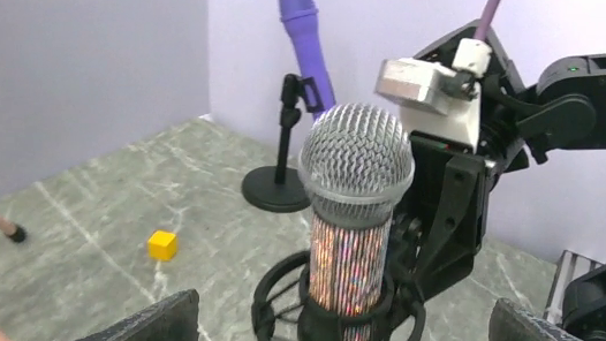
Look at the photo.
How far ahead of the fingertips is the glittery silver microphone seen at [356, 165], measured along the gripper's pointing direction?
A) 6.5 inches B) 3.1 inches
B
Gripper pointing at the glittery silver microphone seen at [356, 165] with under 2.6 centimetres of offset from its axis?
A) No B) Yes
B
